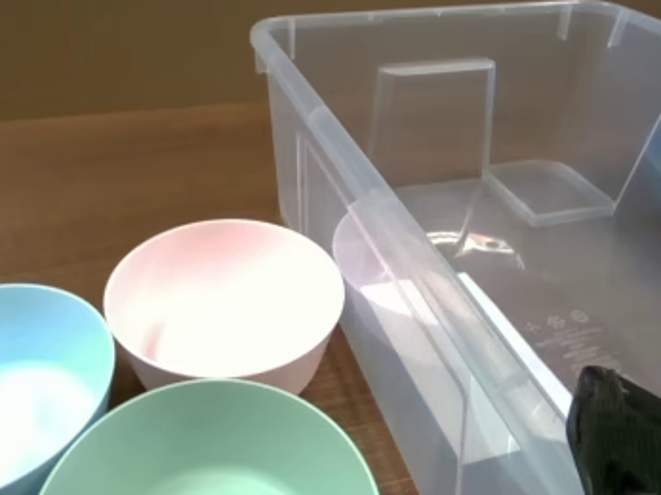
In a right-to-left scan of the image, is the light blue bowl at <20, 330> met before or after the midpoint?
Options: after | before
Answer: after
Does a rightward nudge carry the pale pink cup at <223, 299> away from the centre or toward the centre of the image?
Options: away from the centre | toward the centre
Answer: toward the centre
